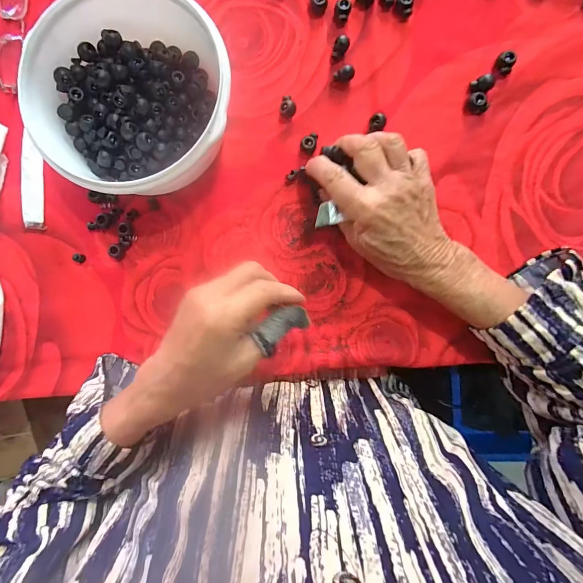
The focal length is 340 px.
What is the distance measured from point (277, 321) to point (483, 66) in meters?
0.303

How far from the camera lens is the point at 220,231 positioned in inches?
12.59

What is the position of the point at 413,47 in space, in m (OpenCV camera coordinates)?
(0.112, -0.229, 0.311)

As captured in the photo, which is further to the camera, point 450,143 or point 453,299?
point 450,143

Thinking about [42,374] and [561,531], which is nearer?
[561,531]

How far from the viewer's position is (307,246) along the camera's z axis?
0.325 metres

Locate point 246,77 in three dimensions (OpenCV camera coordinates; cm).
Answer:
(-4.4, -20.7, 30.6)

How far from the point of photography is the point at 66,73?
0.255m

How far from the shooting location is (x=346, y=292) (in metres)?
0.328

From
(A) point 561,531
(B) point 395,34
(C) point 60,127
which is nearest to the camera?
(A) point 561,531

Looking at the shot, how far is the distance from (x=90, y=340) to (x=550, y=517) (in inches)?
14.68

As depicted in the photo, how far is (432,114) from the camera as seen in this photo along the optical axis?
1.045ft

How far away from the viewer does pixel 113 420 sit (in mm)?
245

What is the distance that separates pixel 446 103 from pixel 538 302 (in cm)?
19.1

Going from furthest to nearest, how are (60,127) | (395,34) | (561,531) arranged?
(395,34) → (60,127) → (561,531)

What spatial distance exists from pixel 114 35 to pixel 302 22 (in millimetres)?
173

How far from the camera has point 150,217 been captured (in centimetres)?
31.2

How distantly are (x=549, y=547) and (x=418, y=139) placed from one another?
0.301 m

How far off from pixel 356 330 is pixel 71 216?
0.297 m

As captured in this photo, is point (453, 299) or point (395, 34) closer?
point (453, 299)

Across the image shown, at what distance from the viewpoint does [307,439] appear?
0.839 feet

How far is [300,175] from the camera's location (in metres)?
0.316

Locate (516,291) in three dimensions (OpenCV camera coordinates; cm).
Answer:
(16.8, -0.2, 27.9)
